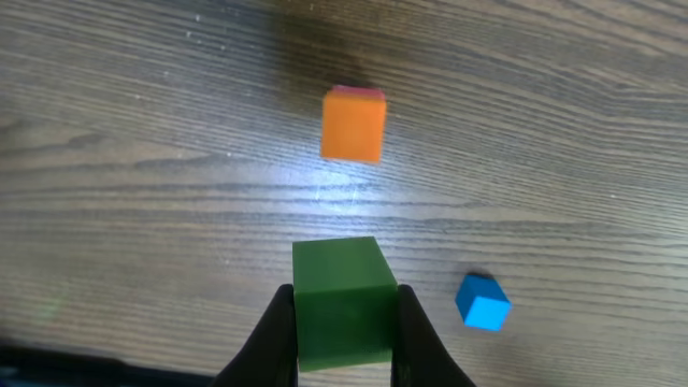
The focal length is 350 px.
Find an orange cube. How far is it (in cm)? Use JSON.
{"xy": [353, 125], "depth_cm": 16.4}
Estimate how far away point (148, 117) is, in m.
0.222
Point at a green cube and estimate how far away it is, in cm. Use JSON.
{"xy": [342, 290], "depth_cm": 8.4}
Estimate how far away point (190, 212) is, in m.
0.247
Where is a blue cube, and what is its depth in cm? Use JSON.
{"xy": [483, 301], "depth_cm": 24.2}
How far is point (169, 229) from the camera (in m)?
0.252
